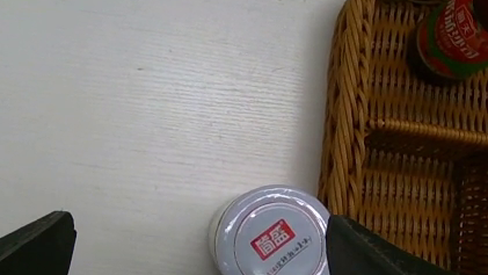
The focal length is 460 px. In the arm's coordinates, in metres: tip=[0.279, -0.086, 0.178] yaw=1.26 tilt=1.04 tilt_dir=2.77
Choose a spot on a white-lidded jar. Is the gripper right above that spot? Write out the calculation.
White-lidded jar: at (267, 237)
Where the gripper would land: (182, 233)
Gap right in the image ≈ 0.039 m
Gap up in the image ≈ -0.003 m
Image right, in the arm's axes = (cos(yaw), sin(yaw)) = (cos(1.26), sin(1.26)) = (0.306, 0.952)
Image up, in the arm's axes = (-sin(yaw), cos(yaw)) = (-0.952, 0.306)
Move = gap right × image right + gap up × image up = 0.039 × (0.306, 0.952) + (-0.003) × (-0.952, 0.306) = (0.015, 0.036) m
Target = tip + move = (0.279, -0.086) + (0.015, 0.036) = (0.294, -0.050) m
Length of the move = √(0.015² + 0.036²) = 0.039 m
Lined up (within 0.02 m)? 0.039 ≥ 0.02, so no
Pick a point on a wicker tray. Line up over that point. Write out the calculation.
Wicker tray: at (432, 167)
Where the gripper would land: (182, 233)
Gap right in the image ≈ 0.178 m
Gap up in the image ≈ 0.048 m
Image right, in the arm's axes = (cos(yaw), sin(yaw)) = (cos(1.26), sin(1.26)) = (0.306, 0.952)
Image up, in the arm's axes = (-sin(yaw), cos(yaw)) = (-0.952, 0.306)
Move = gap right × image right + gap up × image up = 0.178 × (0.306, 0.952) + 0.048 × (-0.952, 0.306) = (0.009, 0.184) m
Target = tip + move = (0.279, -0.086) + (0.009, 0.184) = (0.288, 0.098) m
Length of the move = √(0.009² + 0.184²) = 0.184 m
Lined up already (within 0.02 m)? 0.184 ≥ 0.02, so no
